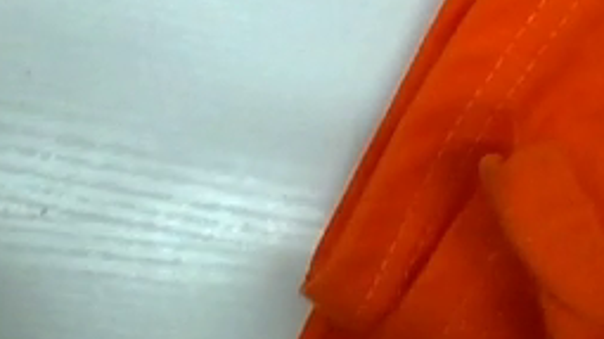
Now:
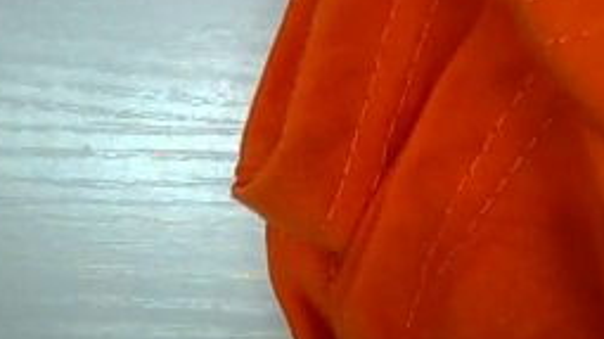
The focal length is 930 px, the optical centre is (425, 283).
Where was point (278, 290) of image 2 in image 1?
out of view
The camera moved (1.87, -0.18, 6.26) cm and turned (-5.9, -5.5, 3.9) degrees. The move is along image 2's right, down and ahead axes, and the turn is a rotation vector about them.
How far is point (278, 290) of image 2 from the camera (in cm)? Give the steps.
Match in image 1: out of view, so can't triangulate
Depth ≈ 15.0 cm
